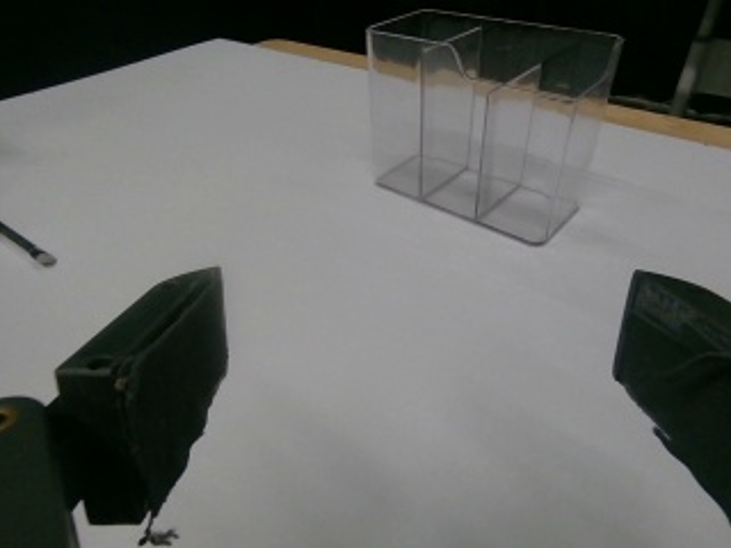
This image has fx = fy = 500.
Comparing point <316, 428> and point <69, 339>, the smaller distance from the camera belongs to point <316, 428>.
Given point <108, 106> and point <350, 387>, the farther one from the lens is point <108, 106>.
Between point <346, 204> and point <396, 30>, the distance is eleven centimetres.
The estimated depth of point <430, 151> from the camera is thirty centimetres.
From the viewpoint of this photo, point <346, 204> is thirty-three centimetres away.
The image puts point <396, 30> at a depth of thirty centimetres.
